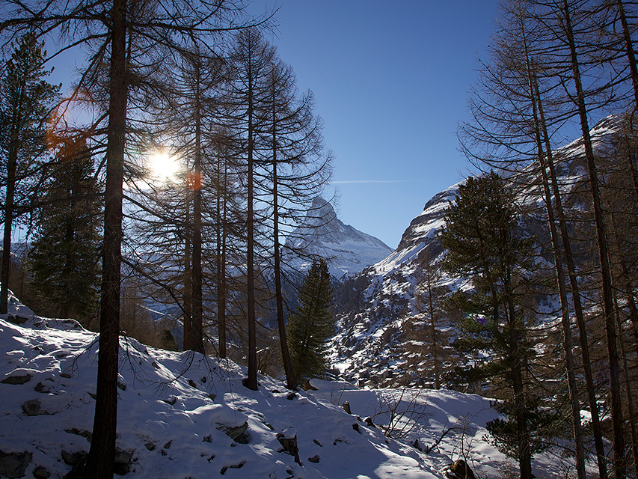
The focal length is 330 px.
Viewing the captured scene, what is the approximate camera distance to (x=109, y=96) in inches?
233

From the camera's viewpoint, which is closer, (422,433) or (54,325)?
(54,325)

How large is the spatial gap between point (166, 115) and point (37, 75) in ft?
33.4

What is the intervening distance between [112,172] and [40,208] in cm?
112

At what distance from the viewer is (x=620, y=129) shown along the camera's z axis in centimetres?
875

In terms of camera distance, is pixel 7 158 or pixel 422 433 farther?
pixel 422 433

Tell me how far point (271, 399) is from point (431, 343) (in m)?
16.9

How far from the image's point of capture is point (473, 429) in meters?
15.0

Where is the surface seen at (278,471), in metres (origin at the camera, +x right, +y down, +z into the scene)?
(-0.78, 4.45, 6.28)

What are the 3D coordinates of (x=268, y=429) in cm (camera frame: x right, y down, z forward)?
(-122, 461, 796)

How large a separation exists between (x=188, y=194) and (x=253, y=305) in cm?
449

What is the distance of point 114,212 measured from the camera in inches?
204

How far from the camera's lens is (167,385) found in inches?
321

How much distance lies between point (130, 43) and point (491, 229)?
11.8 m

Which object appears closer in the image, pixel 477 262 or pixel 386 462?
pixel 386 462

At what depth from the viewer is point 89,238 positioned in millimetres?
5487

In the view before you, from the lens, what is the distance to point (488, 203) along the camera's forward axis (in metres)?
11.8

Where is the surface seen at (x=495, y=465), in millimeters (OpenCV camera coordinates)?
(6308, 8081, 11925)

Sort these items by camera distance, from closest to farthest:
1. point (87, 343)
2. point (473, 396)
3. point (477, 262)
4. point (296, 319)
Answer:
1. point (87, 343)
2. point (477, 262)
3. point (473, 396)
4. point (296, 319)

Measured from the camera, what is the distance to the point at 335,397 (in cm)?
1622

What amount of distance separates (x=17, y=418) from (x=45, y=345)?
117 inches

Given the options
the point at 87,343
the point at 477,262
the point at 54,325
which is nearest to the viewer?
the point at 87,343

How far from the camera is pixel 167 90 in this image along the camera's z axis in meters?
5.84
